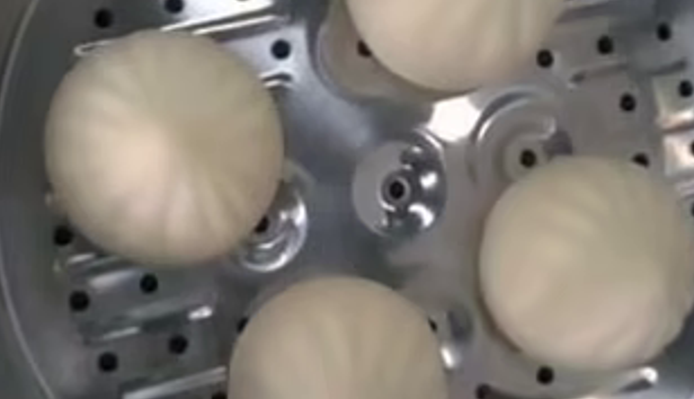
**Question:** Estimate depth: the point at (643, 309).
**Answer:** around 22.6 centimeters

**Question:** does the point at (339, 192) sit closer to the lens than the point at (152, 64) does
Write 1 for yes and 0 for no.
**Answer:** 0

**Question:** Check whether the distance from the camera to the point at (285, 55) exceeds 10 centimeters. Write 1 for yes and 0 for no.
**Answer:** 1

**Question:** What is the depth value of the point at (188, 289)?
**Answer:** around 25.5 centimeters

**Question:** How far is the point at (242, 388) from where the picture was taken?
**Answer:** around 24.5 centimeters

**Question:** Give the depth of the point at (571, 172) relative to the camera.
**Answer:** around 24.5 centimeters

